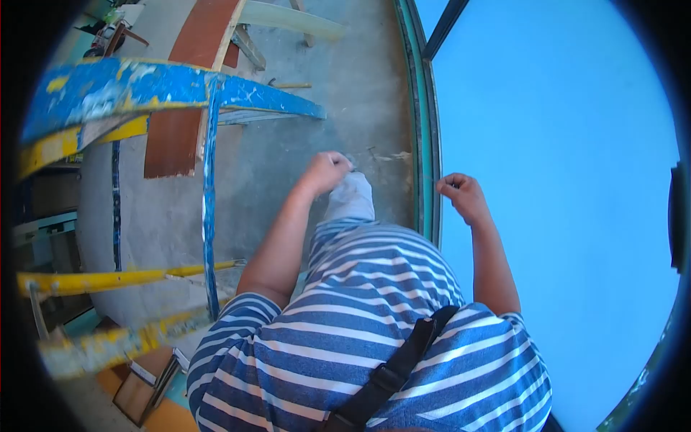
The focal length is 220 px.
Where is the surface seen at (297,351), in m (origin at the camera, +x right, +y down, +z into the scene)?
(-0.047, 0.121, 0.169)

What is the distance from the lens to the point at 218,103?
324mm

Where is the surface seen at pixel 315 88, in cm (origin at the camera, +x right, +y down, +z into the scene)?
(-22.0, -81.4, 120.8)

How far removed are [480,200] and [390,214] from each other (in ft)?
2.970

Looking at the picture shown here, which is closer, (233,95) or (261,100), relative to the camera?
(233,95)

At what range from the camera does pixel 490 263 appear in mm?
352

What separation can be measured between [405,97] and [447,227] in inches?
32.69

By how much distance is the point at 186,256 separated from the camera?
1.393 meters

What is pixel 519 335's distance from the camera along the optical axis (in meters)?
0.196

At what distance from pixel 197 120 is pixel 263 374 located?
0.551 metres

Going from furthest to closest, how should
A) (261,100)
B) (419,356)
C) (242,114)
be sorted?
1. (242,114)
2. (261,100)
3. (419,356)

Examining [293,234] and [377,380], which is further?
[293,234]

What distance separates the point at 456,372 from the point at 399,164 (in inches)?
49.41

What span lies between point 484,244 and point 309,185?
13.94 inches

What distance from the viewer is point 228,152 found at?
131.0cm

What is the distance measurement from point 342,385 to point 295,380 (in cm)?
3.9

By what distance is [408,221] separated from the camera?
4.229ft

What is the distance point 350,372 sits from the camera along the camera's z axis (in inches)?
6.10

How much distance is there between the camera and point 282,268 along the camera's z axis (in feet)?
1.191

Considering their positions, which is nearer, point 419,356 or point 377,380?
point 377,380

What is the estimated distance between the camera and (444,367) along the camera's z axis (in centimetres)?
15.2

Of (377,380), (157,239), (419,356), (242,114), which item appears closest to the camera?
(377,380)

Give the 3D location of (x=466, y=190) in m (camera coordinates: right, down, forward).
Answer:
(0.223, -0.054, 0.381)
